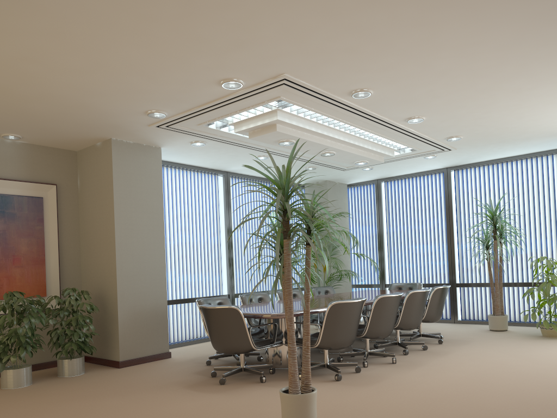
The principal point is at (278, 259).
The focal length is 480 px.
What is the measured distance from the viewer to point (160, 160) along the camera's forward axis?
6933 millimetres

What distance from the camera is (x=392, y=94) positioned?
5.18 metres

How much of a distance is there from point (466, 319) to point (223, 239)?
16.2ft

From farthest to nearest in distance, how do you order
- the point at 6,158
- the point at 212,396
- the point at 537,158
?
the point at 537,158, the point at 6,158, the point at 212,396

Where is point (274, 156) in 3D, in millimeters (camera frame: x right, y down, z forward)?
(-66, -1685, 7808)

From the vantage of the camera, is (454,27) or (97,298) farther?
(97,298)

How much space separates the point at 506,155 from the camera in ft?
28.0

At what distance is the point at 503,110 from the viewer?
232 inches

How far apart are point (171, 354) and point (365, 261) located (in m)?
5.15

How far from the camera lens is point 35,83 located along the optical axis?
4.46m

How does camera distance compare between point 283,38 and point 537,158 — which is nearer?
point 283,38

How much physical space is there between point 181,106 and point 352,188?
630 centimetres

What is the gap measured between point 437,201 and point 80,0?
26.0 feet

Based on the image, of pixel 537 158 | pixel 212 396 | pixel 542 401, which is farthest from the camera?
pixel 537 158

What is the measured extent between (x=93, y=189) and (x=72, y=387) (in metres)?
2.76

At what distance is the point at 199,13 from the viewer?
3376mm

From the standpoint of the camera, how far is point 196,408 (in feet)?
14.1

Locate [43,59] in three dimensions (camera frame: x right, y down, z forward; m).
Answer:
(-1.95, -1.67, 3.99)

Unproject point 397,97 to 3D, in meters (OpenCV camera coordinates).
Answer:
(1.31, -1.78, 5.28)

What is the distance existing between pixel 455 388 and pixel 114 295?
432cm

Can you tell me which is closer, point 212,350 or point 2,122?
point 2,122

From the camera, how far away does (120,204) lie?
641 cm

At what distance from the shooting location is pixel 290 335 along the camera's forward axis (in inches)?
123
